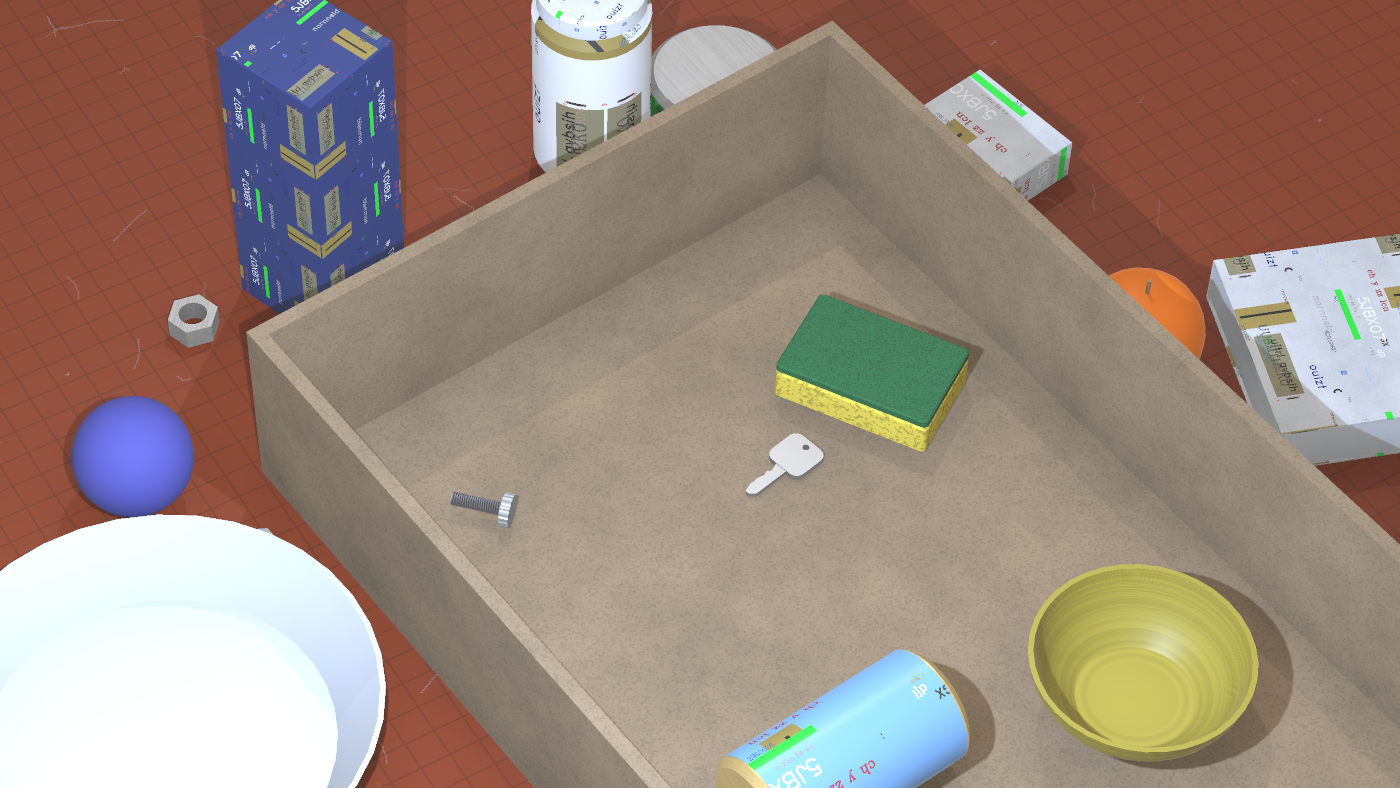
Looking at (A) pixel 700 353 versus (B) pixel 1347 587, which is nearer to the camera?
(B) pixel 1347 587

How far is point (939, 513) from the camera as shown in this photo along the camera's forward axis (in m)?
2.071

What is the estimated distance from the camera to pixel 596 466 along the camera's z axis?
2.086m

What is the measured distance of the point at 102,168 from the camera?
2226 millimetres

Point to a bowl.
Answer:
(1142, 662)

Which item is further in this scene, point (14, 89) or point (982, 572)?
point (14, 89)

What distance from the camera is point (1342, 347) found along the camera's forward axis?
2.114m

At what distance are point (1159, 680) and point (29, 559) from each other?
60.7 cm

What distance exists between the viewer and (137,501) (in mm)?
2022

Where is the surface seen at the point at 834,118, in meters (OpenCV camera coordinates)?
(0.079, -0.161, 2.185)

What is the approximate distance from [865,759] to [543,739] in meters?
0.165

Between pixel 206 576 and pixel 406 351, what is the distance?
17.3 centimetres

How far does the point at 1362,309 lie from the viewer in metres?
2.133

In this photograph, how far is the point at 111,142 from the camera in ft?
7.346

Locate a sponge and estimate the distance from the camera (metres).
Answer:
(871, 372), 2.098 metres

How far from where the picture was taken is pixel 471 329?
6.912 ft

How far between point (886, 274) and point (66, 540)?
50.8 cm

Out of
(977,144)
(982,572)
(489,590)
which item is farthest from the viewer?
(977,144)

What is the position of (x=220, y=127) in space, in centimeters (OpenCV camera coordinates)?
(-28.9, -16.1, 224.9)
